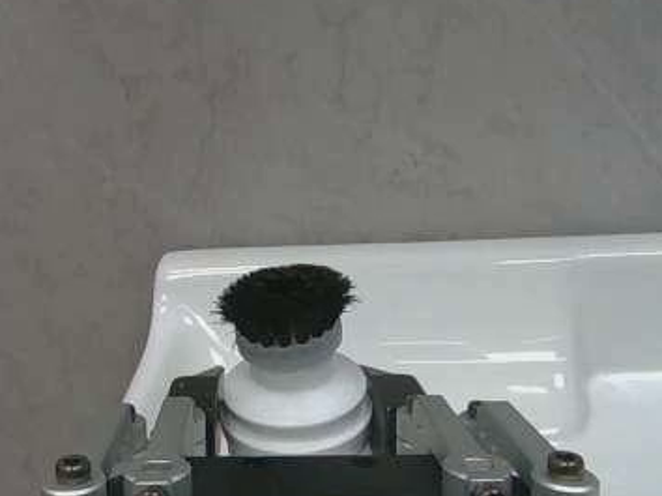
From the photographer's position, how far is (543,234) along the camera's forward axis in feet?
1.316

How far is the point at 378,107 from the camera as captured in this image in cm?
37.5

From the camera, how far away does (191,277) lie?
0.383m

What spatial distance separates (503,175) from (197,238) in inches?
6.56

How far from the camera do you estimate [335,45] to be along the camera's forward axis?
14.28 inches

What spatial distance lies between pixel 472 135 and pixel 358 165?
59 millimetres

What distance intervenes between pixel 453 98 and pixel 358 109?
47mm

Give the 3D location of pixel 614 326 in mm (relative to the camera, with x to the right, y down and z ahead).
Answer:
(142, 39, 388)

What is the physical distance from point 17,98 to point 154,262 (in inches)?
4.58

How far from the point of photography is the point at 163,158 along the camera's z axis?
1.269 feet

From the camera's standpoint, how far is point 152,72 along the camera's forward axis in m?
0.369

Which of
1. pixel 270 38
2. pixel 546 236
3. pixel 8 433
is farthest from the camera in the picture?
pixel 8 433

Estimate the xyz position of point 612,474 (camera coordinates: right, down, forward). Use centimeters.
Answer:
(12.2, 9.9, 33.9)

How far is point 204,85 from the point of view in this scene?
0.371 metres

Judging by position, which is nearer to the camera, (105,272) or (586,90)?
(586,90)

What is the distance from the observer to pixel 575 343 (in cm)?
38.2

